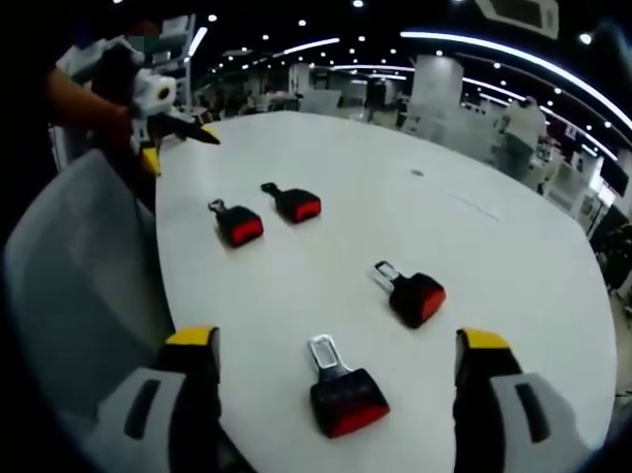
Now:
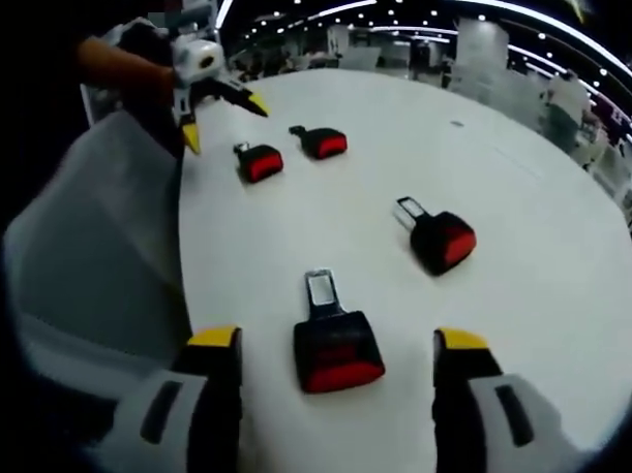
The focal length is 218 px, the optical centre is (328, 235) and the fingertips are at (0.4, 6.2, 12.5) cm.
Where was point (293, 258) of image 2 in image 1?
[291, 327]
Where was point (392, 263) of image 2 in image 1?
[376, 322]
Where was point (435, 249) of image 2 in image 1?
[413, 308]
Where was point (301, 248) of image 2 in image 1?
[296, 316]
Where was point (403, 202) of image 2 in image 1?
[380, 267]
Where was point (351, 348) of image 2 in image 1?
[363, 399]
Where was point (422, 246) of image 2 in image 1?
[401, 306]
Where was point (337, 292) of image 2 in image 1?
[338, 355]
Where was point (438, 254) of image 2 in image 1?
[415, 312]
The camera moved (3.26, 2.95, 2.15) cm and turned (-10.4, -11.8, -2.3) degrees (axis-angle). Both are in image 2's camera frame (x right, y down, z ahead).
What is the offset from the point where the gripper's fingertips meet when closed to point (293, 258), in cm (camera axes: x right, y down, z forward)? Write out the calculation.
In image 1: (291, 327)
Lens distortion: too large to triangulate
Depth ≈ 18.5 cm
Right of the camera = (x - centre x) · depth / focal length = (293 - 328) · 18.5 / 218 = -3.0 cm
Down from the camera = (y - centre y) · depth / focal length = (258 - 235) · 18.5 / 218 = 2.0 cm
Offset = (right, down, depth) - fingertips = (-3.0, 2.0, 18.5) - (0.4, 6.2, 12.5) = (-3.4, -4.2, 6.0) cm
If I closed now, would that point be between the fingertips? no
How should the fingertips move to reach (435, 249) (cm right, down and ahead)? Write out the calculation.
In image 1: (413, 308)
Lens distortion: small
Without the rotation = (413, 308) rotated by (10.4, 11.8, 2.3) degrees = (462, 276)
Parallax in x = 462 - 435 = 27 px
Pixels from centre = 462 - 328 = 134 px
Depth = (focal length · move right - pixels from centre · move ahead) / parallax = (218 · 3.26 - 134 · 2.15) / 27 = (710.68 - 288.1) / 27 = 422.58 / 27 = 15.7 cm
Right of the camera ≈ 8.5 cm
Down from the camera ≈ 1.1 cm
Offset = (right, down, depth) - fingertips = (8.5, 1.1, 15.7) - (0.4, 6.2, 12.5) = (8.1, -5.1, 3.2) cm
If I closed now, would that point be between the fingertips? no
